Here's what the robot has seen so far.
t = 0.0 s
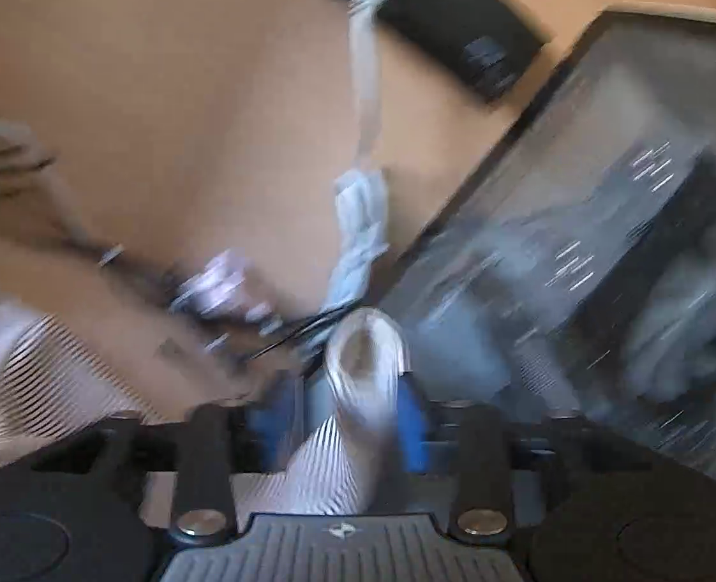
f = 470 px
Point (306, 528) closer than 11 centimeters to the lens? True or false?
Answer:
True.
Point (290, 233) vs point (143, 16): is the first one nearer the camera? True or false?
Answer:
False.
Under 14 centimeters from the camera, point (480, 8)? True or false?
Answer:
False.
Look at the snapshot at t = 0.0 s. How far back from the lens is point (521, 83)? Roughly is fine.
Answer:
Point (521, 83) sits about 36 centimeters away.
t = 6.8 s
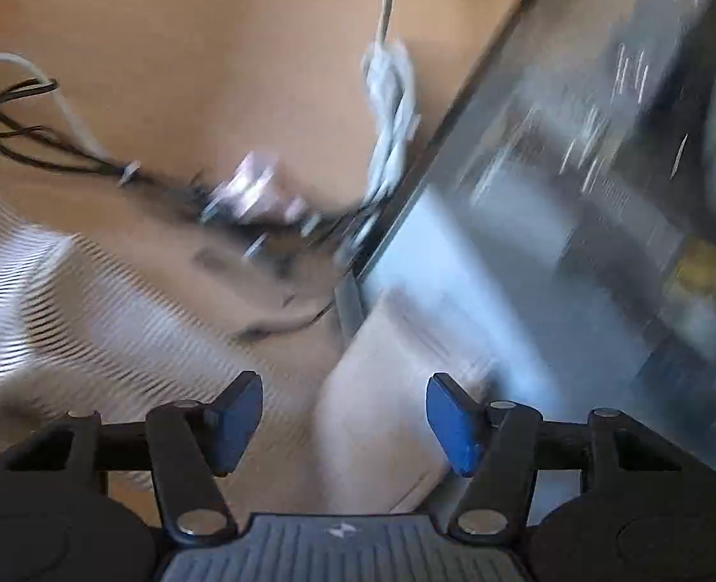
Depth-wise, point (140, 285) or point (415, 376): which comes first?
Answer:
The nearer one is point (415, 376).
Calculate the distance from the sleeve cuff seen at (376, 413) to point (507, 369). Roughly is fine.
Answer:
Close to 6 centimeters.
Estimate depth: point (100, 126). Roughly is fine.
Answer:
35 centimeters from the camera.
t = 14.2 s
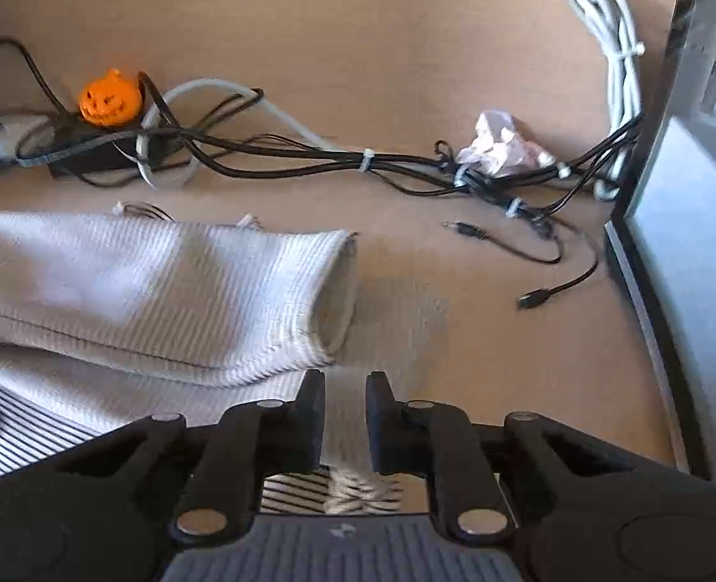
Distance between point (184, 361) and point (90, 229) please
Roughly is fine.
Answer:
Roughly 12 centimeters in a straight line.
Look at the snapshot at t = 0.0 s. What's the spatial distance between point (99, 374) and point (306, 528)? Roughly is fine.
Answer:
My estimate is 31 centimeters.
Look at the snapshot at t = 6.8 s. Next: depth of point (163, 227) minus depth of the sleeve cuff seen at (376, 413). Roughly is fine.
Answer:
I'd say 12 centimeters.
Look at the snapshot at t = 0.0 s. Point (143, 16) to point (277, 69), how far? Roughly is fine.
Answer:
Looks like 12 centimeters.
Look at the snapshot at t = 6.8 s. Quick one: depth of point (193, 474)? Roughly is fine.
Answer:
7 centimeters.
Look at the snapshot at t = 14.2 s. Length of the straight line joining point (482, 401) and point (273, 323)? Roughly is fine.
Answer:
About 12 centimeters apart.
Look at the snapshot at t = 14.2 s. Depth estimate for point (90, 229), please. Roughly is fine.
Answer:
It's about 26 centimeters away.
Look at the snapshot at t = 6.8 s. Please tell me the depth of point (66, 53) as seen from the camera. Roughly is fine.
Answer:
31 centimeters.
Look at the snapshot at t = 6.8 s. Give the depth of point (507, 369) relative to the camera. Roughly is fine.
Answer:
Estimated at 21 centimeters.
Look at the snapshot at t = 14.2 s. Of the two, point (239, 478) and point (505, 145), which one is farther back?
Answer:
Point (505, 145), by depth.
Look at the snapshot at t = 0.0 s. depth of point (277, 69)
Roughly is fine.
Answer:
Around 35 centimeters.
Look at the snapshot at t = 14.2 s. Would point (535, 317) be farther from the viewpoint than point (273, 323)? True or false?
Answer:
True.
